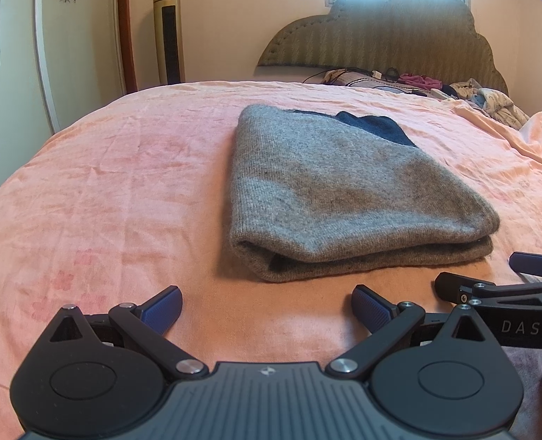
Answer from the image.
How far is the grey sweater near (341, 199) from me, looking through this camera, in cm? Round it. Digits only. 19
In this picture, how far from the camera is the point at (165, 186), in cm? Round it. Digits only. 24
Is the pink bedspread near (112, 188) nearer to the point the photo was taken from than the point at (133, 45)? Yes
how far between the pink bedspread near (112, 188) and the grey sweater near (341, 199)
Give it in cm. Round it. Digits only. 22
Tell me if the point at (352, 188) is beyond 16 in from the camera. No
